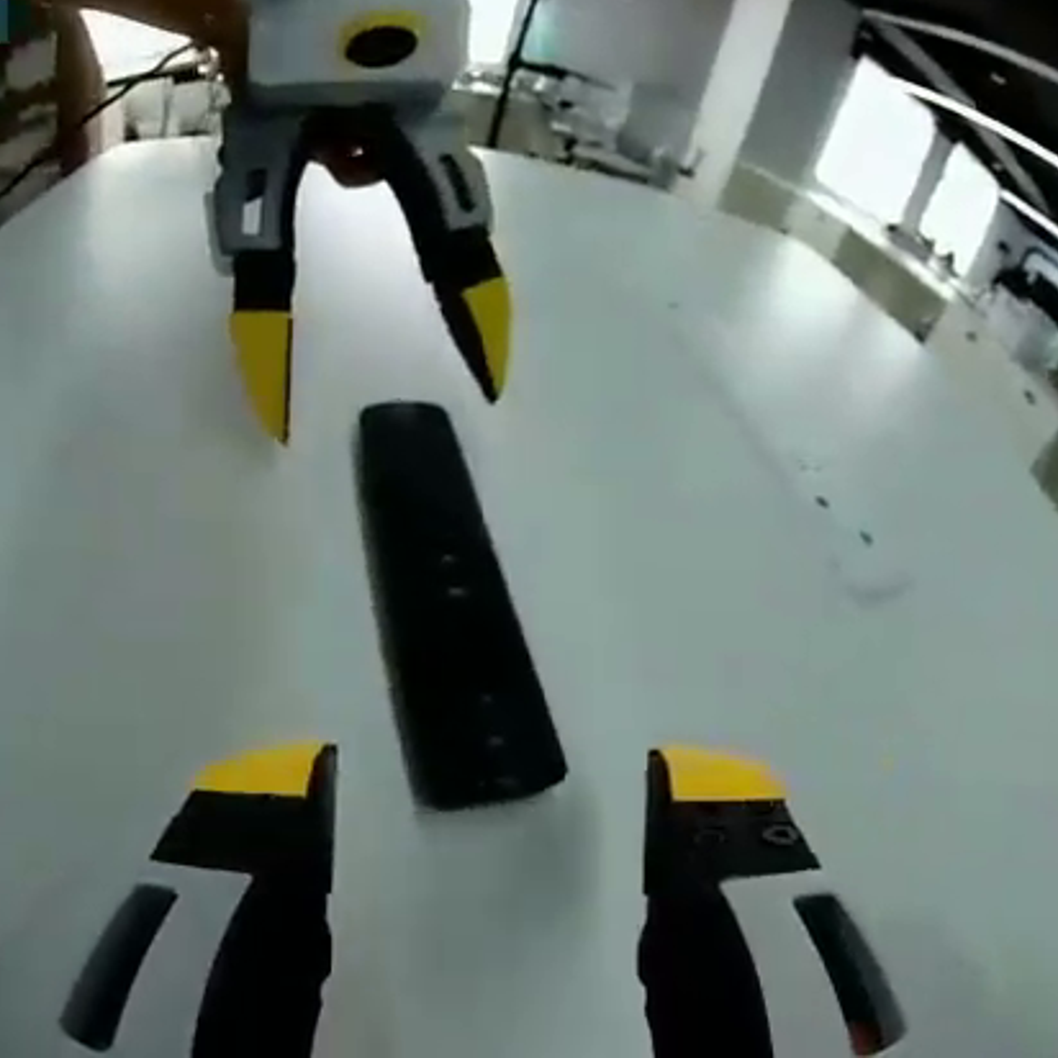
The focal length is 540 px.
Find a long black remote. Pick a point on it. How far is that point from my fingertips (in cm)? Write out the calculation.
Where the fingertips would meet: pixel (532, 708), depth ≈ 12.8 cm
Long black remote: pixel (473, 717), depth ≈ 13.9 cm
Forward = object depth - fingertip depth = 13.9 - 12.8 = 1.1 cm
Right of the fingertips ≈ -1.5 cm
Down from the fingertips ≈ 0.8 cm
Total distance = sqrt(forward^2 + right^2 + down^2) = sqrt(1.1^2 + (-1.5)^2 + 0.8^2) = 2.0 cm
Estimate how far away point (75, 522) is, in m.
0.16
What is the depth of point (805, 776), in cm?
15.1
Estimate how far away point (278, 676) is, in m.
0.14
